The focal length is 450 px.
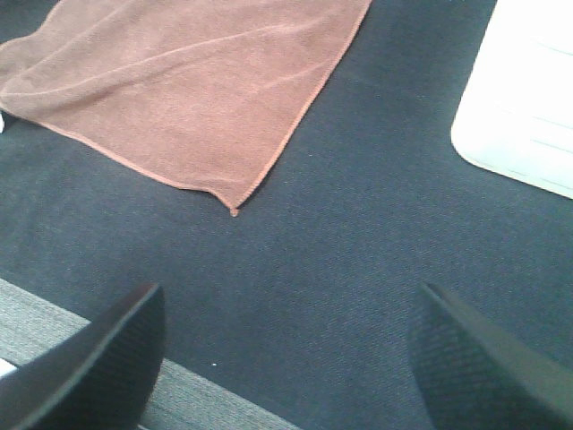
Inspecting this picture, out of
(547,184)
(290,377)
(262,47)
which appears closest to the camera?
(290,377)

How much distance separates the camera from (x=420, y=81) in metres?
0.435

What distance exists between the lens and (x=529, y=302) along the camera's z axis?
338mm

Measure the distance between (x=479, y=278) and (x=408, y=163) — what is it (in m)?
0.111

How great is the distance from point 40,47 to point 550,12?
44.6 cm

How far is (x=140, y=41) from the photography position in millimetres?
461

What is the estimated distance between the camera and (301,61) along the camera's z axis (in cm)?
44.8

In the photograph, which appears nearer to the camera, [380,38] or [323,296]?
[323,296]

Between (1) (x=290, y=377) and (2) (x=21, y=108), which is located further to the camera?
(2) (x=21, y=108)

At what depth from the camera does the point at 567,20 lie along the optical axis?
0.239 metres

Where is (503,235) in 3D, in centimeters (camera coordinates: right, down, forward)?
(17.4, 2.9, 36.3)

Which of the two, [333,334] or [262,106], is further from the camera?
[262,106]

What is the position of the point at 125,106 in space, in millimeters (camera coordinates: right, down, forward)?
(-152, -88, 424)

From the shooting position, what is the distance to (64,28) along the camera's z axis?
467 mm

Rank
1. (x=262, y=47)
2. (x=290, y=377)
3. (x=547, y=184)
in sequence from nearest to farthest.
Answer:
(x=290, y=377), (x=547, y=184), (x=262, y=47)

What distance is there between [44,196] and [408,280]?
309 mm

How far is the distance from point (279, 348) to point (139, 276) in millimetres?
123

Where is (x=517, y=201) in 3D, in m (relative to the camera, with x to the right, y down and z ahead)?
(0.193, 0.001, 0.376)

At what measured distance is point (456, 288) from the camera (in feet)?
1.128

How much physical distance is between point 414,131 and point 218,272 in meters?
0.216

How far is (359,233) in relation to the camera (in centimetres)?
36.5

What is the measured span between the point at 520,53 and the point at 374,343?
214 millimetres

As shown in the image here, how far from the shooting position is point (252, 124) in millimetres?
414
